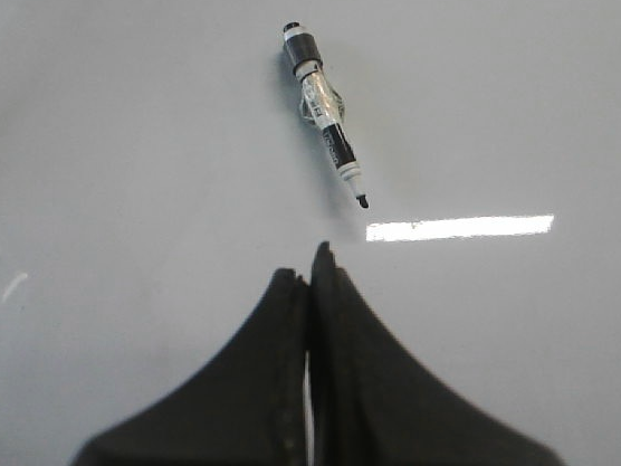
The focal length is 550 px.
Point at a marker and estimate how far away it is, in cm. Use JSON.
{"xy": [323, 105], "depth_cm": 36.1}
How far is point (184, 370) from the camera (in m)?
0.356
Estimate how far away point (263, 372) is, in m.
0.078
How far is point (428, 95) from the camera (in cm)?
38.5
